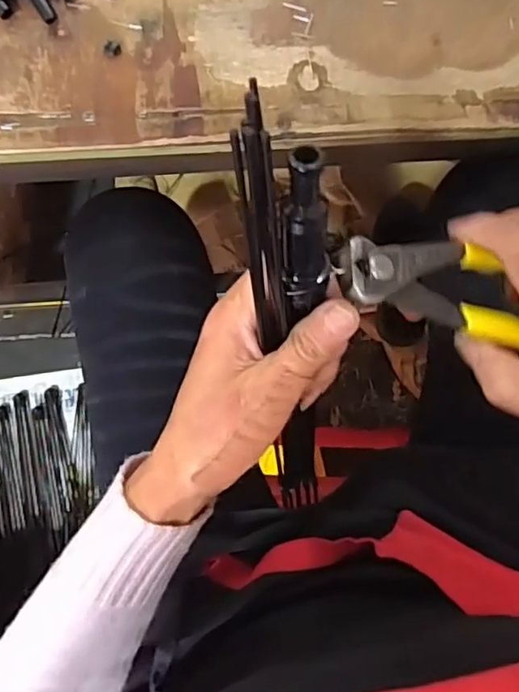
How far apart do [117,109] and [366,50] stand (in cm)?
17.3

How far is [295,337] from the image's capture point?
264 millimetres

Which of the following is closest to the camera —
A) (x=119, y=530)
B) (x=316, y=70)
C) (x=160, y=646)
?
(x=119, y=530)

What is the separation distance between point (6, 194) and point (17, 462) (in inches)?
18.44

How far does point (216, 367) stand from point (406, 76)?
24.7cm

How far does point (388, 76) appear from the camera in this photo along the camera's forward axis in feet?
1.25

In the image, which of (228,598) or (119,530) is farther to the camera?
(228,598)

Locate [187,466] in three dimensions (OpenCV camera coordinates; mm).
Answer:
(-32, 53, 281)

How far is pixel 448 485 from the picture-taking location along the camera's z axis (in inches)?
19.08

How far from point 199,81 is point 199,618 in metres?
0.37

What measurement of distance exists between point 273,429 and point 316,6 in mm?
295

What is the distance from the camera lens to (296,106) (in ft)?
1.24

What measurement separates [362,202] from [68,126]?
680mm

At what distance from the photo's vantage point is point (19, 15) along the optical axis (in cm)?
38.1

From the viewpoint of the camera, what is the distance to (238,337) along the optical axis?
0.900 feet

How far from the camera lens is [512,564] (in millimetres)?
462

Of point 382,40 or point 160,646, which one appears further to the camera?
point 160,646

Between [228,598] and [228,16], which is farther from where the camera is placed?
[228,598]

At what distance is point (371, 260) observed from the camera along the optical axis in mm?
250

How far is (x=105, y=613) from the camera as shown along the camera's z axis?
308 millimetres

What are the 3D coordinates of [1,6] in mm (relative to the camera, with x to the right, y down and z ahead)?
(-170, -226, 375)

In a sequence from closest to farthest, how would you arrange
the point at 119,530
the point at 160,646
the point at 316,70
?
the point at 119,530 → the point at 316,70 → the point at 160,646

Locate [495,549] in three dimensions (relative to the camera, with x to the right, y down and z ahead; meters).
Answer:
(0.182, 0.152, 0.467)
